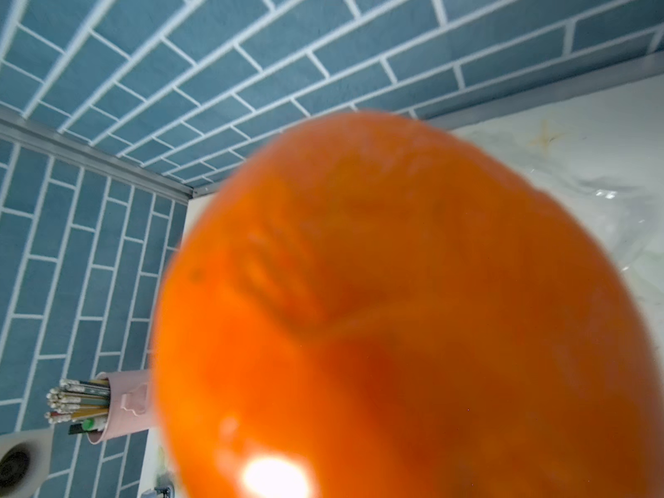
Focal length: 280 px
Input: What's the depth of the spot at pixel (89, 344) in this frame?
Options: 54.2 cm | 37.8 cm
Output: 54.2 cm
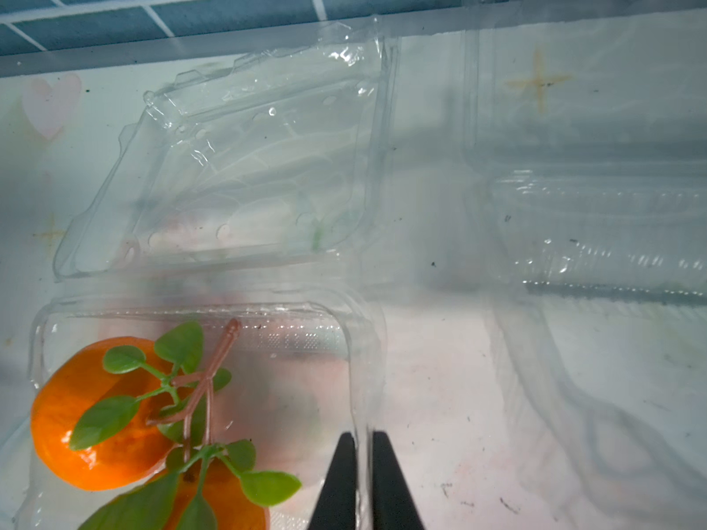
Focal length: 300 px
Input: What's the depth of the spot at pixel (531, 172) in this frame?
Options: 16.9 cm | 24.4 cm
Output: 16.9 cm
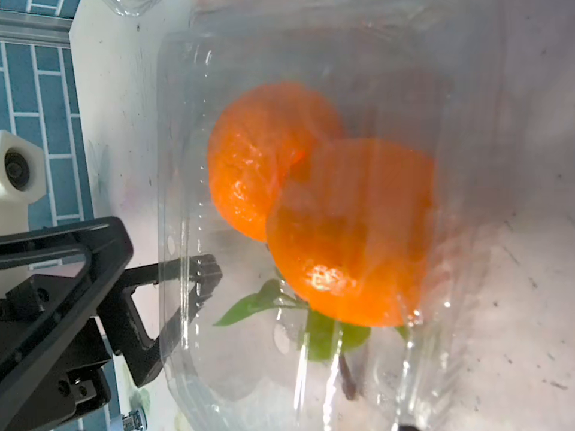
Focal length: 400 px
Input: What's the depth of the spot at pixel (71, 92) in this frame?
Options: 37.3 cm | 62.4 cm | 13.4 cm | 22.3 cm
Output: 62.4 cm
